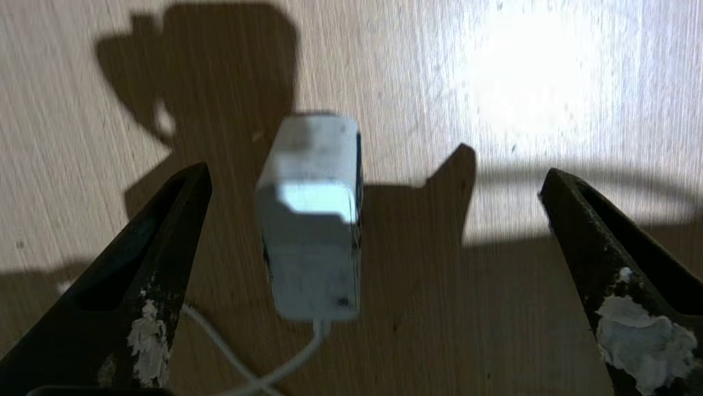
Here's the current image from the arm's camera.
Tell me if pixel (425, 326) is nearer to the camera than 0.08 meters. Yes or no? no
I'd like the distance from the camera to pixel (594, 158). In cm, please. 17.1 centimeters
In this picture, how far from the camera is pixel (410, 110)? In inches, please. 6.5 inches
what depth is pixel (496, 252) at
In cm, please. 17.9 centimeters
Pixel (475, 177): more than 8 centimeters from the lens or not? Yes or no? yes
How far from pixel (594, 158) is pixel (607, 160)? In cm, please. 0.6 centimeters
